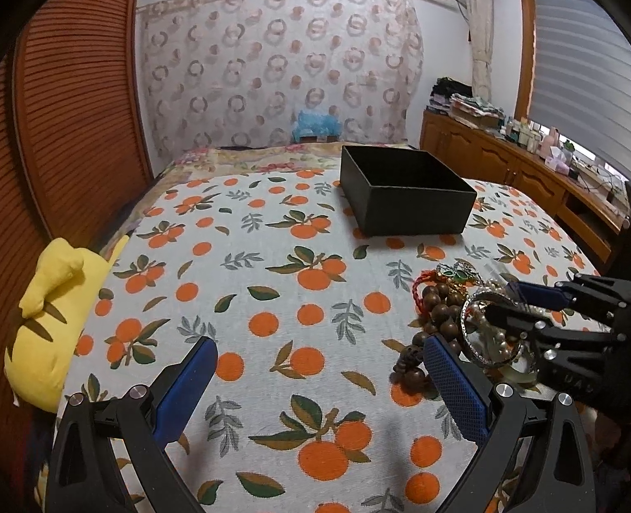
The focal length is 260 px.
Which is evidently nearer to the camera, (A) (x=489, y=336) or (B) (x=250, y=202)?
(A) (x=489, y=336)

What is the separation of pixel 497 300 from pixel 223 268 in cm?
22.5

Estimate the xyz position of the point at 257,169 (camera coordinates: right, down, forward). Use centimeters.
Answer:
(-28.2, -42.2, 115.7)

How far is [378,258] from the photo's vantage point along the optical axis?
230 millimetres

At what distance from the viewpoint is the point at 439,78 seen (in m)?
1.686

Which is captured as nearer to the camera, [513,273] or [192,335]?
[192,335]

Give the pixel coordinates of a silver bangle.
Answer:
(486, 336)

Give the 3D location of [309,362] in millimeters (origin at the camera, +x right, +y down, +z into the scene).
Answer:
(-4, 68, 154)

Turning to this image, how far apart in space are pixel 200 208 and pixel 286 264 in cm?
15.6

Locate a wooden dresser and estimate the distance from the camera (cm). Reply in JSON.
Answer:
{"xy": [527, 170], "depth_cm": 101.0}

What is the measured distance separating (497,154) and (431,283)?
1.611 metres

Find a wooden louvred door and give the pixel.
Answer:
(72,108)

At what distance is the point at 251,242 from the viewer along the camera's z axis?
9.68 inches

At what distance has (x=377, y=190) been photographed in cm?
21.8

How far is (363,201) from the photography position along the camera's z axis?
24.2 centimetres

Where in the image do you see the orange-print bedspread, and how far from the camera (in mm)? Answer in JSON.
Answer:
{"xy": [279, 298], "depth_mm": 194}

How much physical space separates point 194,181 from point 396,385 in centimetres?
38.2

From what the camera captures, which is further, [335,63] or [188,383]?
[335,63]

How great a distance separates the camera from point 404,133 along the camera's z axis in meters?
2.010

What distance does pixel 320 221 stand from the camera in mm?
274

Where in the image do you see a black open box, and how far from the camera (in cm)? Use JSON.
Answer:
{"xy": [407, 191], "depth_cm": 22.2}

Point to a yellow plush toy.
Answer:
(51,315)

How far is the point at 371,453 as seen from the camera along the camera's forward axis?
0.108m
